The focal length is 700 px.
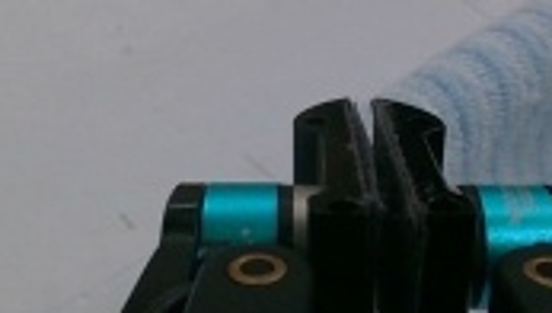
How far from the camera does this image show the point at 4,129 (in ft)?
0.640

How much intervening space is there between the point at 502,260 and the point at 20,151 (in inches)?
5.93

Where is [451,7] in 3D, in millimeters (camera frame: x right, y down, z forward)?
(76, -64, 295)

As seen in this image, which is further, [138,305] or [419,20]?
[419,20]

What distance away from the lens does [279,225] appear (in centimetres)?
8.5

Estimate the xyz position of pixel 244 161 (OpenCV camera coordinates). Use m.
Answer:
(-0.009, 0.001, 0.206)

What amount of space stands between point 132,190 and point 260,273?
0.397 ft

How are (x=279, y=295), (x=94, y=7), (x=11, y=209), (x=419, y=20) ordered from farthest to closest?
(x=419, y=20), (x=94, y=7), (x=11, y=209), (x=279, y=295)

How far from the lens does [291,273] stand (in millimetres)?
72

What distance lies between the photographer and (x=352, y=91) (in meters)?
0.240

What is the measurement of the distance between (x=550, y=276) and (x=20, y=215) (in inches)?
5.48

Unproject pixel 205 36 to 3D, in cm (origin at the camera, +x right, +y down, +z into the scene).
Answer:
(-2.5, -4.2, 24.4)

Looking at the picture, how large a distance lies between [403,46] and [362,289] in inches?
7.77

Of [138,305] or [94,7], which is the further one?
[94,7]

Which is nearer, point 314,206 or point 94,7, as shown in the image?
point 314,206

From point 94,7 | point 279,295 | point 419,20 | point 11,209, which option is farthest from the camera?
point 419,20

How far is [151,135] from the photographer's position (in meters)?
0.205

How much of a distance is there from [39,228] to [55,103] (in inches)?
1.84

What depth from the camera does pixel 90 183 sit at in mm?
188

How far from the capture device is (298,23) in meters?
0.262

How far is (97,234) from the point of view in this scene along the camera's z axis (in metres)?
0.177

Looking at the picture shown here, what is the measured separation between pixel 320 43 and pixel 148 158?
8.9cm

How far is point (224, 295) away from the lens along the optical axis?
0.069 m
